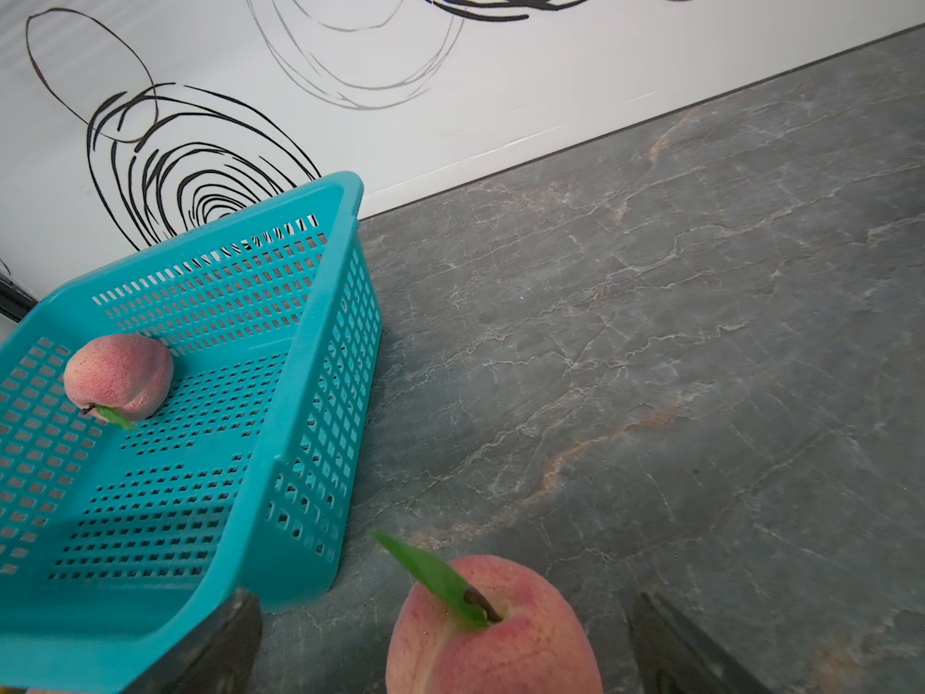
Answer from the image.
### how far forward along the gripper's pointing direction is the pink peach at <120, 369> relative to the finger tips
I need it in cm. Round it.
22

### how far forward along the gripper's pointing direction is the green leaf at <108, 413> relative to the finger tips
I need it in cm. Round it.
21

### how far forward along the gripper's pointing direction is the turquoise basket at <82, 533> relative to the finger tips
I need it in cm. Round it.
15

### How far do I shift left or right to line up with the turquoise basket at <82, 533>? I need it in cm. Round it. Use signs: + is right.
-30

